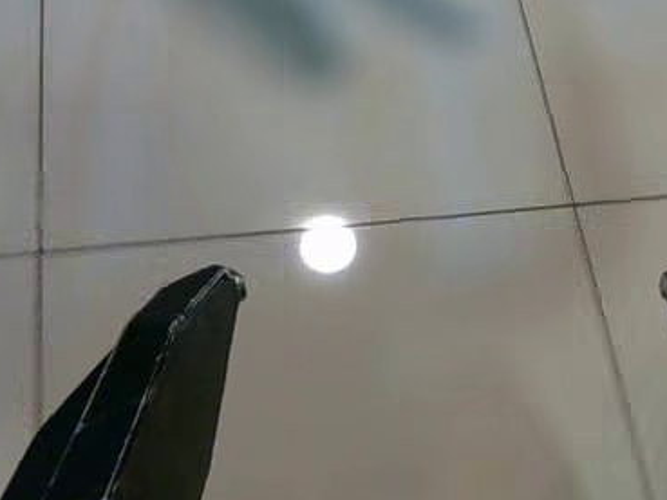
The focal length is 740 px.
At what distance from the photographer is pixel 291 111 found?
80.7 cm

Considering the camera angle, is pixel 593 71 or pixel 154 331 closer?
pixel 154 331

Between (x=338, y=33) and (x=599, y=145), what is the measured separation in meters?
0.329

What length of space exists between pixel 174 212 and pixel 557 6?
0.534 meters

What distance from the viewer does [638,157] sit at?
0.830 metres

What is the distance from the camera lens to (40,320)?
69.7 centimetres

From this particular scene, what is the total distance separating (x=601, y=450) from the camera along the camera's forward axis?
71.6cm

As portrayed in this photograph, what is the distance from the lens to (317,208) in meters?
0.772

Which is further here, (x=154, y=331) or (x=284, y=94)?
(x=284, y=94)

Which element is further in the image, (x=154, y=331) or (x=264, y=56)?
(x=264, y=56)

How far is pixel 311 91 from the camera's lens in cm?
81.8

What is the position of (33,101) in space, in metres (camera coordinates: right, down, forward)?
(-0.303, -0.151, 0.771)

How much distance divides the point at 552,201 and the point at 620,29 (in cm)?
27.0

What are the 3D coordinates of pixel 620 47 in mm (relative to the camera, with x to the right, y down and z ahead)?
(358, -253, 882)

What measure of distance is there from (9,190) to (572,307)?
0.572 m

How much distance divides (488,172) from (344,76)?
0.195 meters

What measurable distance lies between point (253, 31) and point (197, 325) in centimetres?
78.6

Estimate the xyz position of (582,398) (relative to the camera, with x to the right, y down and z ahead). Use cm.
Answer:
(25.0, 14.9, 73.4)

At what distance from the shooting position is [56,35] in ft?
2.640

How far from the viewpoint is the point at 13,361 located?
0.685 metres

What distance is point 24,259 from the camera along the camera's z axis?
0.713 metres
